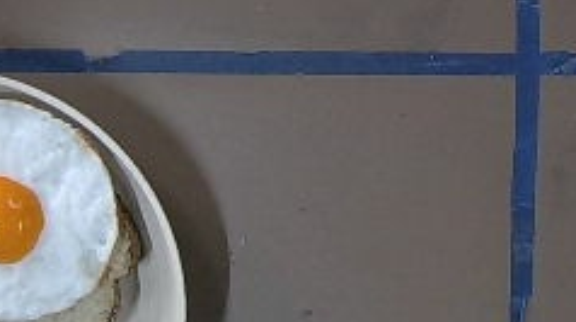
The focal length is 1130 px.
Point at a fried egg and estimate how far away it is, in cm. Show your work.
Pixel: (8, 209)
Endpoints: (7, 100), (7, 318)
Span in pixels = 318 − 100 = 218 px
Actual span ≈ 9.0 cm
Depth = focal length × actual span ÷ span in pixels = 1130 × 9.0 ÷ 218 = 46.7 cm
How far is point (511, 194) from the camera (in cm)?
48.4
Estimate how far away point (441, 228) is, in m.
0.486
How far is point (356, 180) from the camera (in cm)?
48.5
